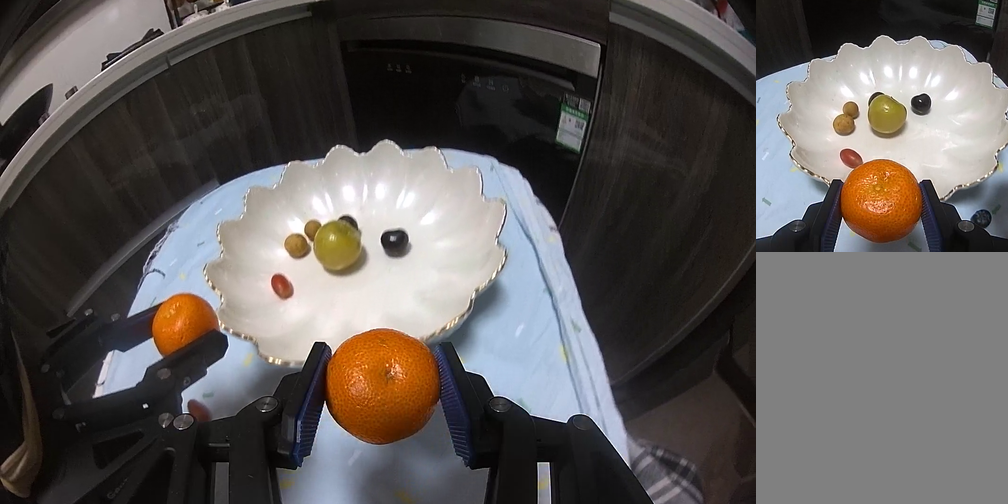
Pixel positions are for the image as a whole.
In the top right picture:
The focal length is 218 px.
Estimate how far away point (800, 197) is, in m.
0.23
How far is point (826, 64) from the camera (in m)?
0.32
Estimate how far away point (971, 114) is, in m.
0.28
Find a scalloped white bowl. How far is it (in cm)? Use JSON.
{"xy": [957, 171], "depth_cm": 22.7}
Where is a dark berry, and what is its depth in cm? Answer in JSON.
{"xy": [921, 103], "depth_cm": 29.2}
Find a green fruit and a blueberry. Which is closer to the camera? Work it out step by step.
Green fruit: at (886, 115), depth ≈ 25.7 cm
Blueberry: at (981, 218), depth ≈ 19.5 cm
Comparison: 19.5 < 25.7
Answer: blueberry
